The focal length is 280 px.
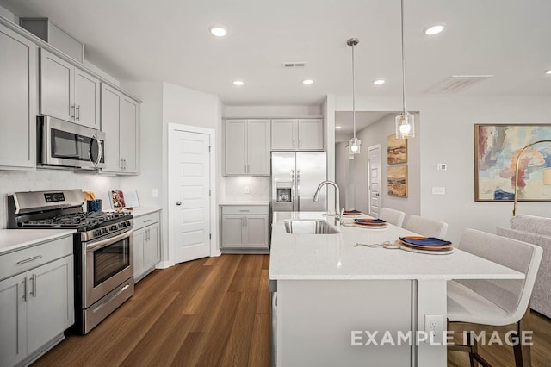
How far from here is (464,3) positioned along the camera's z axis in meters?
2.19

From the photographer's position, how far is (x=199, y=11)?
90.9 inches

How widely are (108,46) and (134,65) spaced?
478 mm

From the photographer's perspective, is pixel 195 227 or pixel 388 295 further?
pixel 195 227

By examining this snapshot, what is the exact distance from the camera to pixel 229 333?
7.39 ft

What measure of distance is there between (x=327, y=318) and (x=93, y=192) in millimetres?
3233

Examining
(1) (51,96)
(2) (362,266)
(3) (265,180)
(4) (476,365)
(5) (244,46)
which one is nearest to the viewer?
(2) (362,266)

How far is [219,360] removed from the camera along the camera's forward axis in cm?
192

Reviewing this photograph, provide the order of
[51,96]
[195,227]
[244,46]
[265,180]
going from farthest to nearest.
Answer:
[265,180], [195,227], [244,46], [51,96]

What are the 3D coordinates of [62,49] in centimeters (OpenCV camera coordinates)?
(-199, -125, 258)

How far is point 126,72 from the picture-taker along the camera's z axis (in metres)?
3.63

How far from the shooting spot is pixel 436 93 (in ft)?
14.6

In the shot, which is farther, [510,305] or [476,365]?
[476,365]

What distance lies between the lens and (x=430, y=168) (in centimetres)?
460

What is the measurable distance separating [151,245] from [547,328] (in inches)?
160

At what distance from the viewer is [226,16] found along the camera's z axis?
238 cm

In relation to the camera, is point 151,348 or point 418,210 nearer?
point 151,348

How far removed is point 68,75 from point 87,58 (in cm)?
92

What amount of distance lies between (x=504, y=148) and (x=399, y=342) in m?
4.81

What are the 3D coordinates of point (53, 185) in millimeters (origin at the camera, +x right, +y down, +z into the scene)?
(-2179, 21, 2711)

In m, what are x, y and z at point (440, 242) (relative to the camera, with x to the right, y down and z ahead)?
(0.91, 0.33, 1.52)

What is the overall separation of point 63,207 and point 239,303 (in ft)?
6.49

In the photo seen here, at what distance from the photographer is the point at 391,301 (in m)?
1.24
